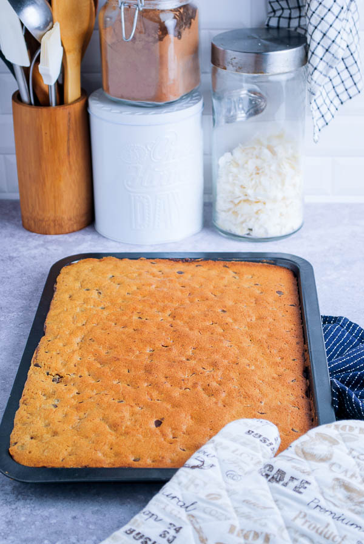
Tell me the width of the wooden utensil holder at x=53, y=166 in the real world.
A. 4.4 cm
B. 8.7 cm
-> B
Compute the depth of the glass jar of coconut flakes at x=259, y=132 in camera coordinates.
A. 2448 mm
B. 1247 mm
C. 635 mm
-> B
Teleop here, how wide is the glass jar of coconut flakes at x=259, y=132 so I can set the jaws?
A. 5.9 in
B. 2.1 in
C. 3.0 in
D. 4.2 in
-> D
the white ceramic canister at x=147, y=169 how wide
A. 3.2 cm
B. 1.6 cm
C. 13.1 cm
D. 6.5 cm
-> C
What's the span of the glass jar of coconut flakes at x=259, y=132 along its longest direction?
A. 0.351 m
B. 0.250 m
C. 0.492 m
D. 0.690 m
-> B
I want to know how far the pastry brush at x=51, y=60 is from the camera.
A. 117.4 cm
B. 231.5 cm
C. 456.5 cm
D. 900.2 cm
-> A
